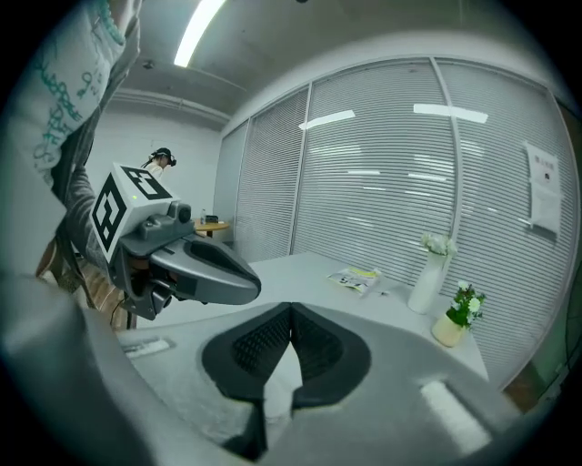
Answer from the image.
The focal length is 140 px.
Prompt: Which has the larger depth value, the spot at pixel x=233, y=233 or the spot at pixel x=297, y=143?
Response: The spot at pixel x=233, y=233.

Prompt: What's the camera depth reading for the spot at pixel x=369, y=290?
Response: 0.55 m.

Prompt: What's the distance to the spot at pixel x=210, y=207 from the camera position?
Response: 2.72 m.

Prompt: How far do you reckon the spot at pixel x=286, y=222 is from the spot at pixel x=297, y=143?
Response: 0.78 m.

Prompt: Identify the one closer to the camera: the spot at pixel x=274, y=220 or the spot at pixel x=185, y=134.
Response: The spot at pixel x=274, y=220.

Prompt: the depth at the spot at pixel x=286, y=222?
Response: 1.32 m.

